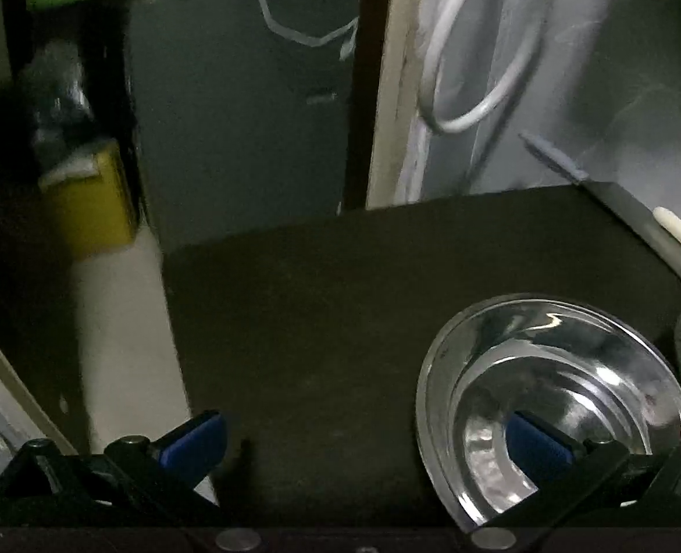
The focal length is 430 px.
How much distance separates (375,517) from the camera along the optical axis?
0.163m

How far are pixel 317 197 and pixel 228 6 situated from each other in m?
0.520

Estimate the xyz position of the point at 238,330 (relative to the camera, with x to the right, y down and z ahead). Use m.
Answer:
(-0.057, 0.029, 0.237)

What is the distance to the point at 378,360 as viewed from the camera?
228 millimetres

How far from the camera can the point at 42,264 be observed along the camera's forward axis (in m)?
1.283

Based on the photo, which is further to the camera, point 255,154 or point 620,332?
point 255,154

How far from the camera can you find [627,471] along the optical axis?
75 millimetres

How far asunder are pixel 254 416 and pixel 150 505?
0.432 feet

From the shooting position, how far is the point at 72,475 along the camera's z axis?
7.1 centimetres

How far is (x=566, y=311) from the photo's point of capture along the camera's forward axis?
0.206 metres

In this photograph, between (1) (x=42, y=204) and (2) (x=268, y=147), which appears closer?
(2) (x=268, y=147)

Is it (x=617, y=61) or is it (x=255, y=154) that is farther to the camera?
(x=255, y=154)

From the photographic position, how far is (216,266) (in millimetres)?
274

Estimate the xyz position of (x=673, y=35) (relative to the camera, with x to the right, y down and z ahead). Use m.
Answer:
(0.322, -0.251, 0.287)

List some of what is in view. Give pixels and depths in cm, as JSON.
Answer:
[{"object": "dark cabinet", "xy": [246, 101], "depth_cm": 83.2}, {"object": "yellow bin", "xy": [89, 200], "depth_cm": 122.2}]

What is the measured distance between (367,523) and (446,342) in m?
0.090

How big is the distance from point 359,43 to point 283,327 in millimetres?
522

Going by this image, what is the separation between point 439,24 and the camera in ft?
1.151
